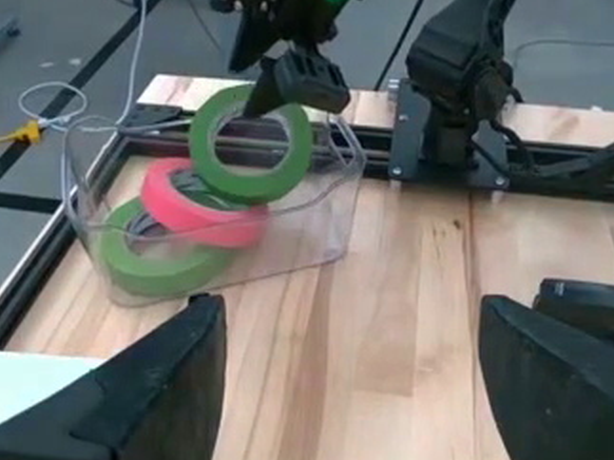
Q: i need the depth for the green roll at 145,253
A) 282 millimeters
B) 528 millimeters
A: B
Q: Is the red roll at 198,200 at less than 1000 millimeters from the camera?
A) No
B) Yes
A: B
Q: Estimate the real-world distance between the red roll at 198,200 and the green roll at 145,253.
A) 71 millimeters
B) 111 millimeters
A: A
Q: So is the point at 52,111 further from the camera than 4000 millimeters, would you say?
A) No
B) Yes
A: A
